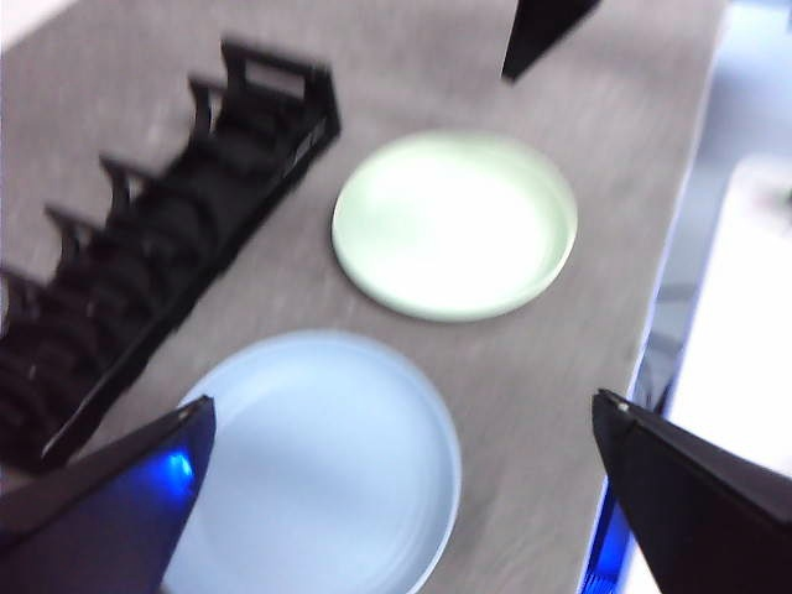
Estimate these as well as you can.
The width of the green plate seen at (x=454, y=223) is 20.5 cm.
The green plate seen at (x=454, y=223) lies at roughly 49.3 cm from the camera.
